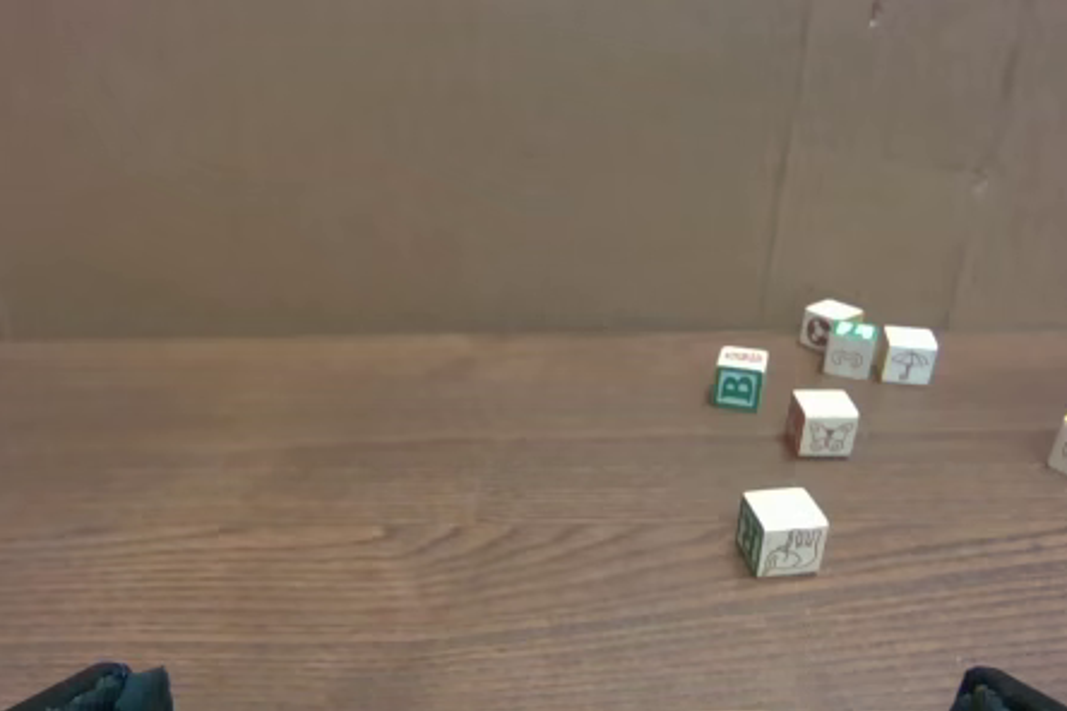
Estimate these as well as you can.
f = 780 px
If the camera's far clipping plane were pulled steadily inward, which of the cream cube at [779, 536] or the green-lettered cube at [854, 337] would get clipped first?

the green-lettered cube

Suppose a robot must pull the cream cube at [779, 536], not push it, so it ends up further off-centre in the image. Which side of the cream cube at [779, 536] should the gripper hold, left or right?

right

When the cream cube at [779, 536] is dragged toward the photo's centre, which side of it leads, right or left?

left

